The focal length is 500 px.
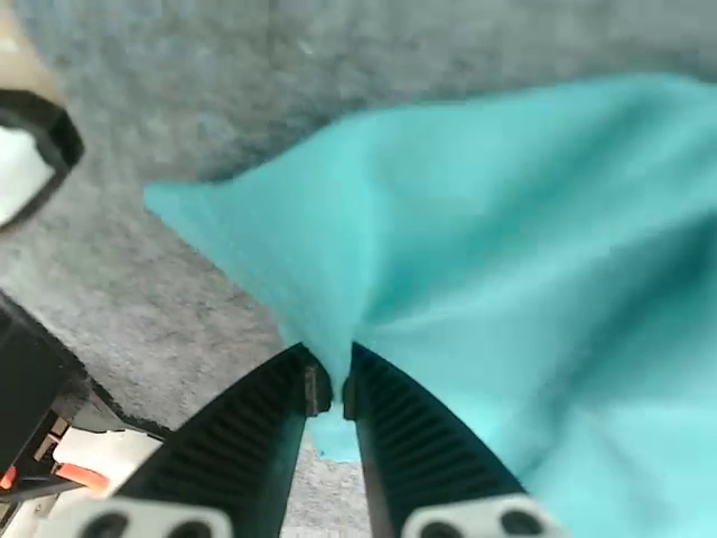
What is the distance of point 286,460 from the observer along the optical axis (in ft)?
0.322

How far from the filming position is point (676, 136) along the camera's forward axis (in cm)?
7.2

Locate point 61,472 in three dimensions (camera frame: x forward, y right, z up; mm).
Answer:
(225, -137, -90)

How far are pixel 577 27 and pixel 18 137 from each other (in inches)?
3.96

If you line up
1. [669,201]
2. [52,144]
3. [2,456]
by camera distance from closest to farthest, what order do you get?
[669,201], [52,144], [2,456]

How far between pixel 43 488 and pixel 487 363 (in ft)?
0.691

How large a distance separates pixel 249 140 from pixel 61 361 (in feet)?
0.452

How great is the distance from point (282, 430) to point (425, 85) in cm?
6.8

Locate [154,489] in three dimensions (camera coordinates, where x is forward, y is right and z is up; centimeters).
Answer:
(8.0, -3.4, -3.5)

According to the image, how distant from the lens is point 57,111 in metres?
0.096

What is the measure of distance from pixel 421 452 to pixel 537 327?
38 mm

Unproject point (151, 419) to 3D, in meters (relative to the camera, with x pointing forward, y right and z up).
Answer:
(0.212, -0.091, -0.063)

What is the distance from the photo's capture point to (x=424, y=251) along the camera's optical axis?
9.9 centimetres

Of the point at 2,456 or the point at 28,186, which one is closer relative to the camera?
the point at 28,186

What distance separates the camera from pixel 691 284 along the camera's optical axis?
0.295 ft

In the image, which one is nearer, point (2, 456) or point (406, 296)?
point (406, 296)

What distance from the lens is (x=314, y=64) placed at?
76 mm

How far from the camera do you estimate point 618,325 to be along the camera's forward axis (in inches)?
4.03

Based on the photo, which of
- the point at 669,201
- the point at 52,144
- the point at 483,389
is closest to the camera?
the point at 669,201

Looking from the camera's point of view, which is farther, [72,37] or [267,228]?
[267,228]

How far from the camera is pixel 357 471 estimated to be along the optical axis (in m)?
0.204

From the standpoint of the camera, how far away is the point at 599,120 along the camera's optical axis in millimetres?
73
